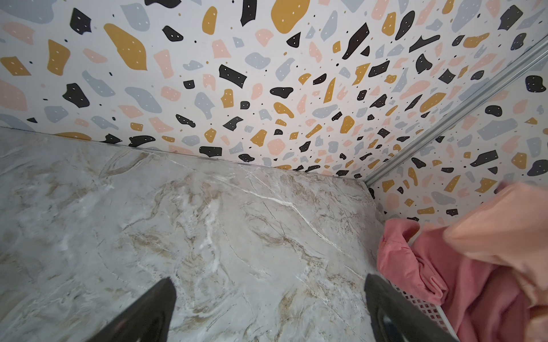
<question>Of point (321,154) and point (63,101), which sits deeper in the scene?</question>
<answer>point (321,154)</answer>
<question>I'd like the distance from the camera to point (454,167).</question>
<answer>~24 inches</answer>
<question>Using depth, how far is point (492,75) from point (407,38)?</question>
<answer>~14 inches</answer>
